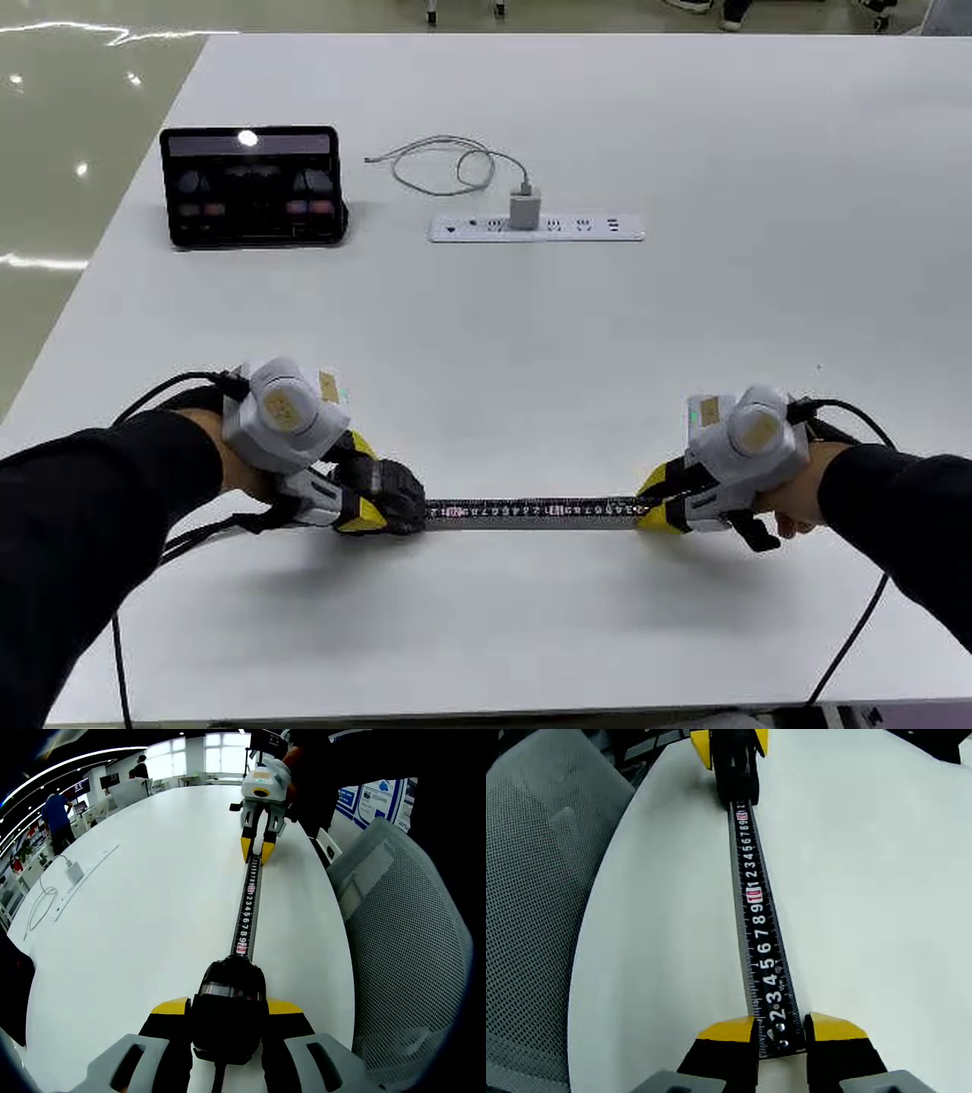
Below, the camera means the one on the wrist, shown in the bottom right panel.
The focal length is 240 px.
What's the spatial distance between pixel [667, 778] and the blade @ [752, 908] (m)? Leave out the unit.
0.315
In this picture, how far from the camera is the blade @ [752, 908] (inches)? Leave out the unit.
6.4
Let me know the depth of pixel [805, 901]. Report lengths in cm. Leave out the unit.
16.6
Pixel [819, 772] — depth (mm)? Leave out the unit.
273
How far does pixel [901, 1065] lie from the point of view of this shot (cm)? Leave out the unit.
9.0
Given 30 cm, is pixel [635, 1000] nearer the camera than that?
yes
